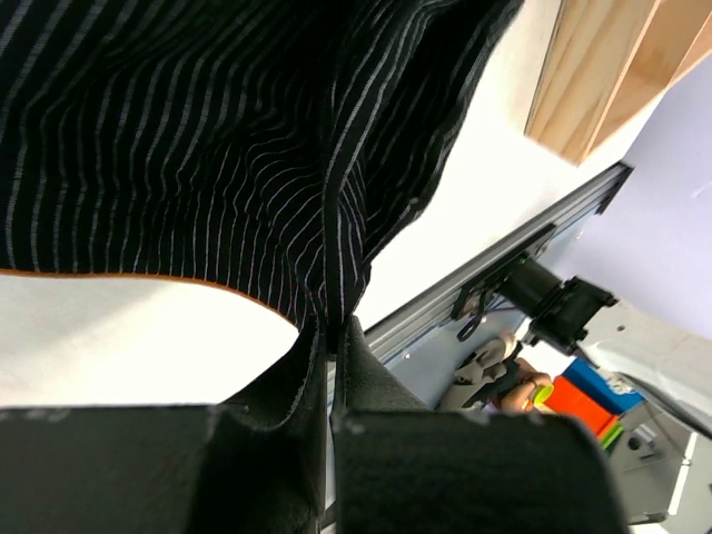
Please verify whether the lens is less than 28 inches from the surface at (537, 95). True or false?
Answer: true
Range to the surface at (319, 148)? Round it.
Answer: 6 inches
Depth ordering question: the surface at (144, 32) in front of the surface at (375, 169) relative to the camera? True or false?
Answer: true
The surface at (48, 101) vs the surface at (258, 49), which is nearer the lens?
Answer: the surface at (48, 101)
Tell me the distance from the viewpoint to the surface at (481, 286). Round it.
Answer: 20 inches
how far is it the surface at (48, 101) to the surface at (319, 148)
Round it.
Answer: 3 inches
